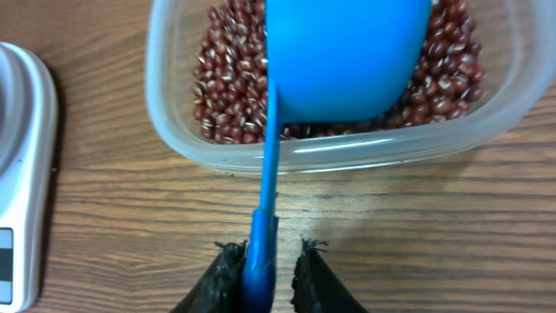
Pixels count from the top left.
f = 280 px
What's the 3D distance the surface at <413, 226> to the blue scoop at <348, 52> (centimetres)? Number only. 11.3
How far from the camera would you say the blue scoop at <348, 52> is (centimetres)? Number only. 8.7
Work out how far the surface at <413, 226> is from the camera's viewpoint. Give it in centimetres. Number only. 15.6
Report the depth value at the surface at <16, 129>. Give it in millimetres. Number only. 211
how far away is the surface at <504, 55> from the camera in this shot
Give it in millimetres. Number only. 158
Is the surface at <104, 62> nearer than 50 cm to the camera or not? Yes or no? Yes
